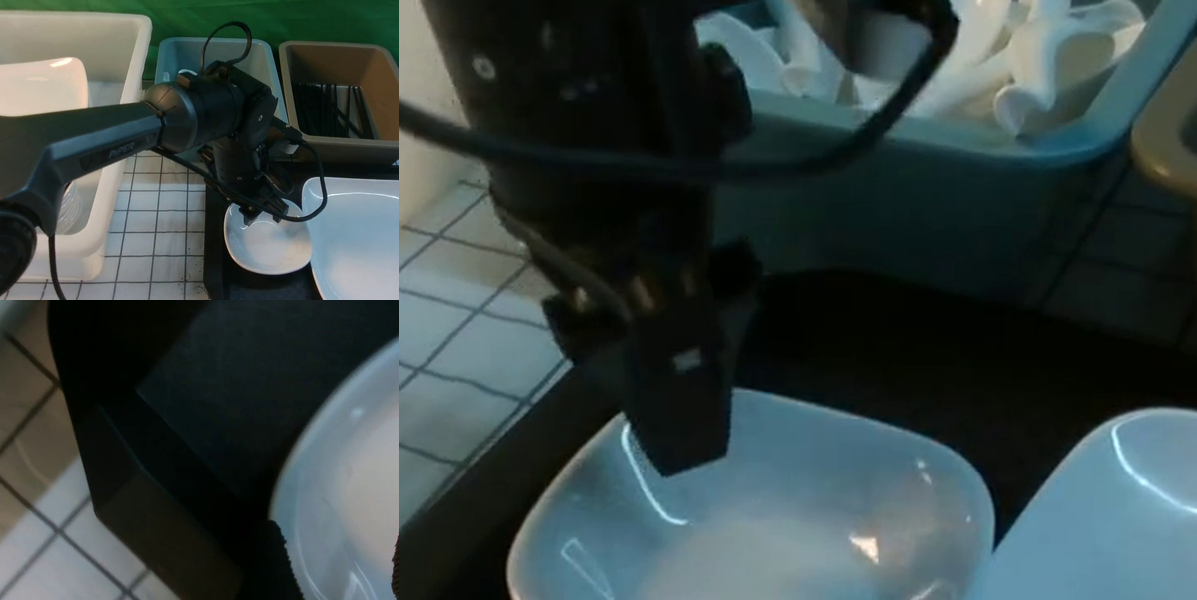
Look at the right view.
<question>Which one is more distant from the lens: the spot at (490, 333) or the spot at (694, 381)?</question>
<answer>spot at (490, 333)</answer>
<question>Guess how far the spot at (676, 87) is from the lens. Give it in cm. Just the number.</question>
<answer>34.6</answer>
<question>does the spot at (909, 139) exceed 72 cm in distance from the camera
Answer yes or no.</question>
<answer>No</answer>
